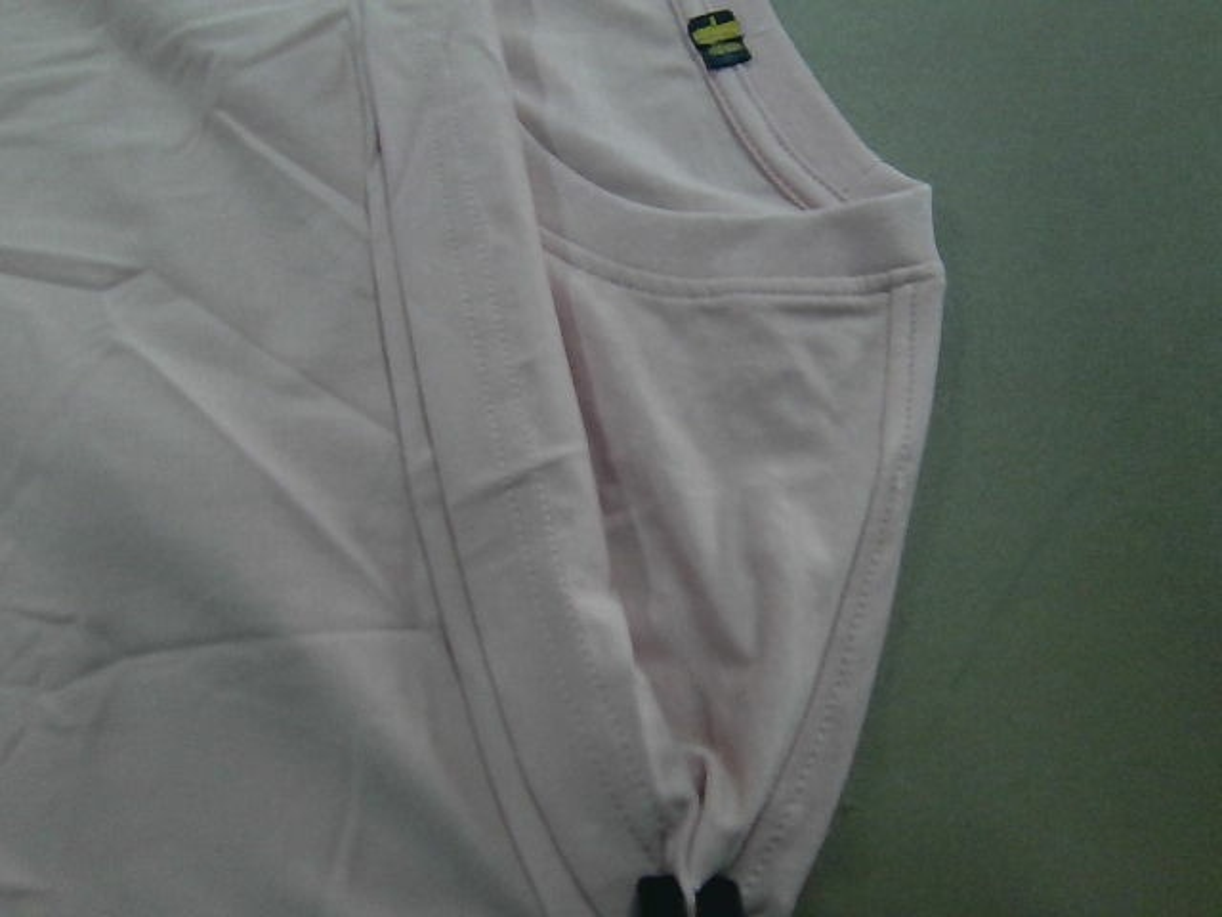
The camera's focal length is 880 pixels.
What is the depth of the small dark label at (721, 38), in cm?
22.5
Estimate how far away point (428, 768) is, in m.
0.161
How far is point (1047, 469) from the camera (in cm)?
18.1
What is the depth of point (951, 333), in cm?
19.2
